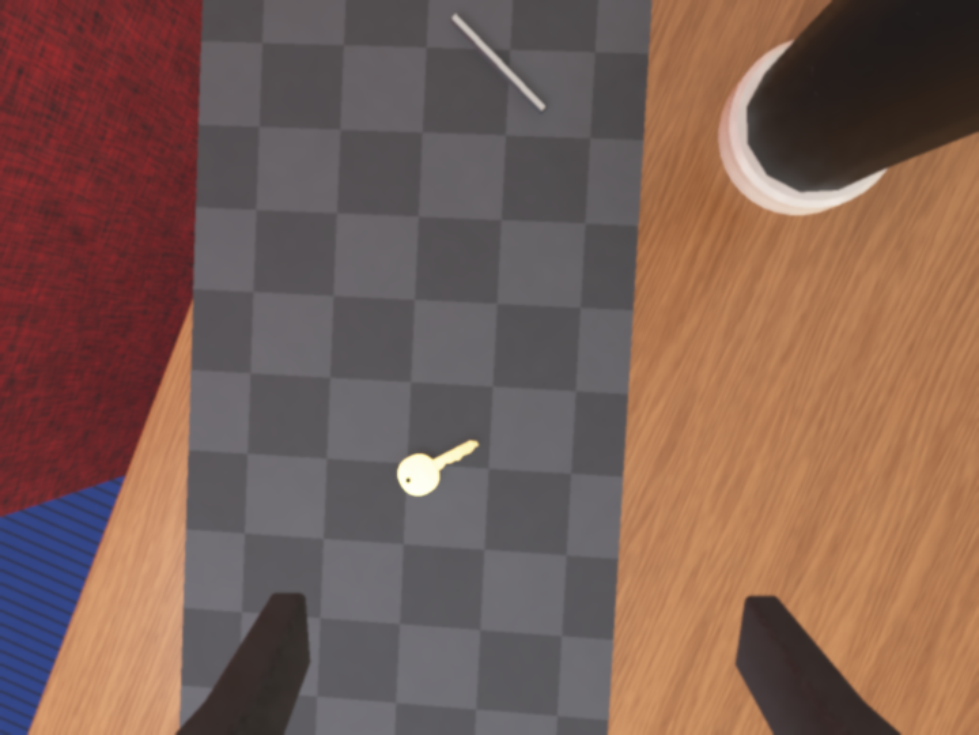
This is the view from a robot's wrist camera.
Query: How far apart sideways are the gripper tips and the spot at <120, 656>, and in what direction (centimetres)? Return JSON. Positive means right.
Result: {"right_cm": -23.1}
Query: tcp to the key along the approach axis, how far
(Unit: centimetres) Return JSON.
Result: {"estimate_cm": 22.8}
Query: How do I reposition the tool tip sideways and up or down so it's aimed at the spot at <753, 247> (centimetres)? Return JSON. Positive means right and up.
Result: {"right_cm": 14.6, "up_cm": 5.4}
Query: how far is the driver bit in front of gripper along the direction its pointing
(Unit: centimetres) Return JSON.
Result: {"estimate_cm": 27.7}
Query: Depth reading at the spot at <120, 656> (centimetres)? Return JSON.
Result: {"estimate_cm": 38.2}
Query: Say whether the arm needs to shift left or right to align with the key. Return JSON.
Result: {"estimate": "left"}
Query: How far does the hand have to reach forward to get level with the spot at <753, 247> (centimetres)? Return JSON.
Result: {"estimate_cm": 25.1}
